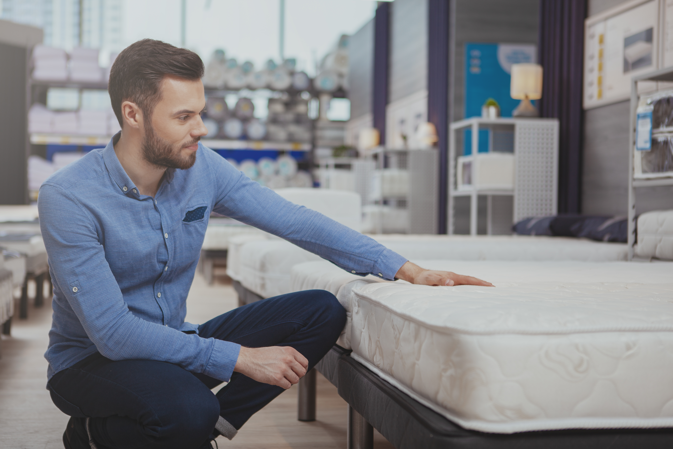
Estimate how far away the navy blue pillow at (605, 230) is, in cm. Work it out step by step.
Edges: (578, 232), (627, 232)
Physical size: about 24.2 cm
Size in the image = 627 - 578 = 49 px
Focal length: about 600 px
Depth = focal length * physical size / size in the image = 600 * 24.2 / 49 = 296.3 cm
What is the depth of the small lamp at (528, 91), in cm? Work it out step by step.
Edges: (526, 63), (526, 117)
Physical size: about 37.6 cm
Size in the image = 117 - 63 = 54 px
Depth = focal length * physical size / size in the image = 600 * 37.6 / 54 = 417.8 cm
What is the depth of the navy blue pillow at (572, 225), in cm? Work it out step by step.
Edges: (549, 228), (596, 216)
Physical size: about 26.8 cm
Size in the image = sqrt((596 - 549)^2 + (228 - 216)^2) = 49 px
Depth = focal length * physical size / size in the image = 600 * 26.8 / 49 = 328.2 cm
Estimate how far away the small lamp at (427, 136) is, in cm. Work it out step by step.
Edges: (425, 121), (425, 148)
Physical size: about 25.5 cm
Size in the image = 148 - 121 = 27 px
Depth = focal length * physical size / size in the image = 600 * 25.5 / 27 = 566.7 cm
